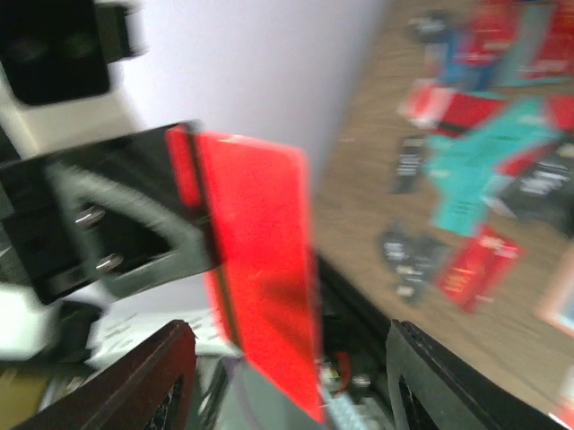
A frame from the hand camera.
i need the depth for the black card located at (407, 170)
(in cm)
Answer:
47.5 cm or so.
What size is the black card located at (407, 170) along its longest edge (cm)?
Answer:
About 8.0 cm, I think.
